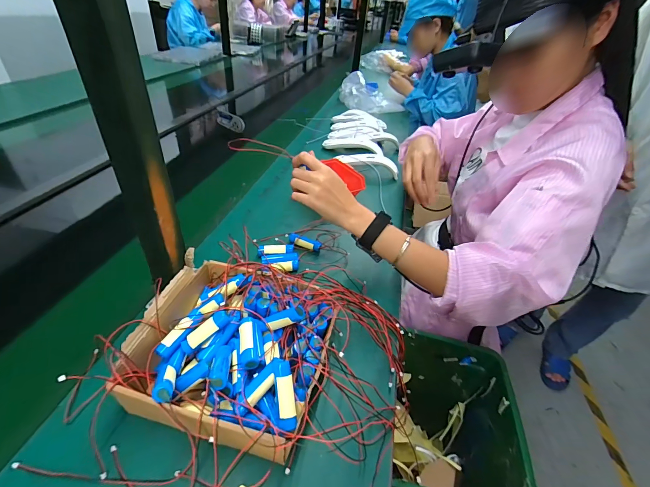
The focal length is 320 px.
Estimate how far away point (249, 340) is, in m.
0.374
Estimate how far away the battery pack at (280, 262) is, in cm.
57.8
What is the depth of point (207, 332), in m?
0.389
